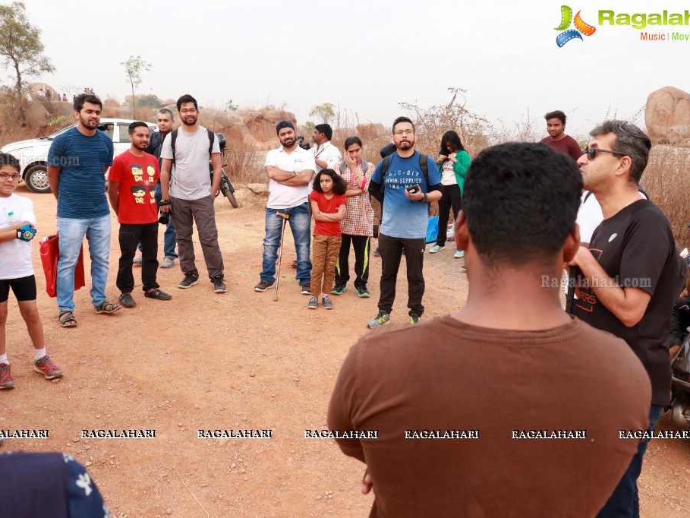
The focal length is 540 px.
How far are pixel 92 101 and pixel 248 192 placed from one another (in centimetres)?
725

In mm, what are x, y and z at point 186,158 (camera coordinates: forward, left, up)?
(5908, 1717, 1089)

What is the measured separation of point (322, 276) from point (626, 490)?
4159 mm

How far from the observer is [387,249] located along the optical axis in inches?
204

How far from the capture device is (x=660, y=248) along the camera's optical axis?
2.08 m

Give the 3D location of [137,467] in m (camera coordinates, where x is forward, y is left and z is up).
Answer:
(3.19, 1.21, -1.22)

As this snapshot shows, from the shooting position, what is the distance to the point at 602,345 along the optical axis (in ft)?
3.74

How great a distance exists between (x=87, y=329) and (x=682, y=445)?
4.84 meters

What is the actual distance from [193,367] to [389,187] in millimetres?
2381

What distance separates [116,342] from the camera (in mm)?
4785

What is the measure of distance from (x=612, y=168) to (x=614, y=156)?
2.1 inches

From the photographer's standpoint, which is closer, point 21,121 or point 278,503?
point 278,503

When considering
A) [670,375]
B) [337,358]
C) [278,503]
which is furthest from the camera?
[337,358]

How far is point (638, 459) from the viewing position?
81.7 inches

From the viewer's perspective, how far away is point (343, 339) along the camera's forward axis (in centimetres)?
509

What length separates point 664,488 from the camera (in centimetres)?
320

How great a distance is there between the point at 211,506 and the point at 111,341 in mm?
2388

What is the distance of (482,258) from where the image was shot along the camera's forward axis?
1.19m

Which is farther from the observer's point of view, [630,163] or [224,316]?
[224,316]

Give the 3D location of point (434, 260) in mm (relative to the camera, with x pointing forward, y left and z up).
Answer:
(7673, -1263, -26)

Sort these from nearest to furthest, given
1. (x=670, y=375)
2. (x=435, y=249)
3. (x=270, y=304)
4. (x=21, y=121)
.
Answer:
(x=670, y=375) < (x=270, y=304) < (x=435, y=249) < (x=21, y=121)

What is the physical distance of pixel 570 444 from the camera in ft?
3.60

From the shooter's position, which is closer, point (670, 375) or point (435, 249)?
point (670, 375)
